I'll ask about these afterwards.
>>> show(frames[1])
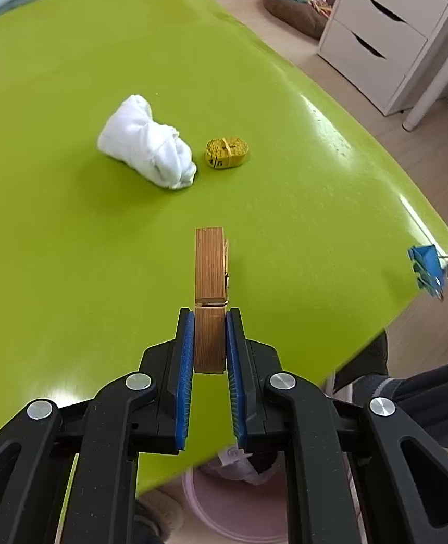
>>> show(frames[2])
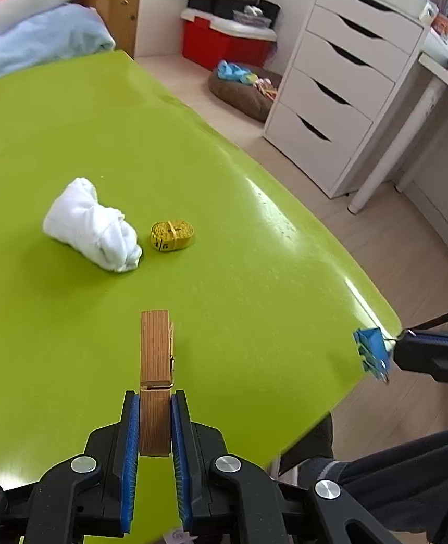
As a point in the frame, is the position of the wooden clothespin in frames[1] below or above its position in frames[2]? above
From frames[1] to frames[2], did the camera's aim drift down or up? up
